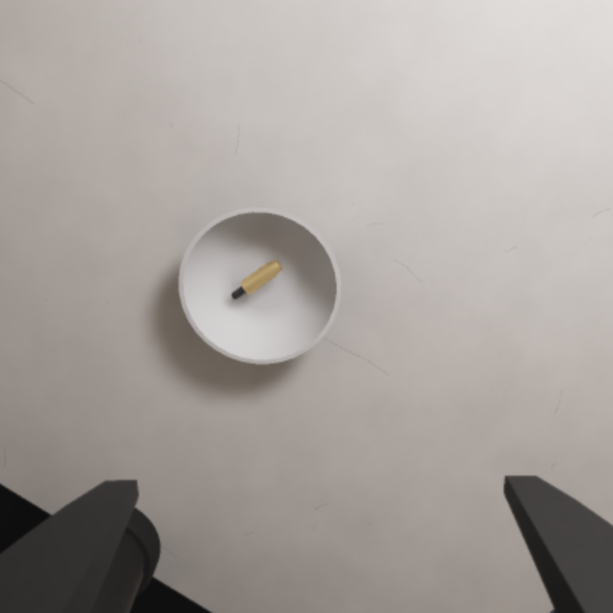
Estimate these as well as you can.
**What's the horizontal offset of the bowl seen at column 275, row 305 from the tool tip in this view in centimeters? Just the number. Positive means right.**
-3.0

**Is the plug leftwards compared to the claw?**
yes

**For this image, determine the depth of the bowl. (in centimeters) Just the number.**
41.7

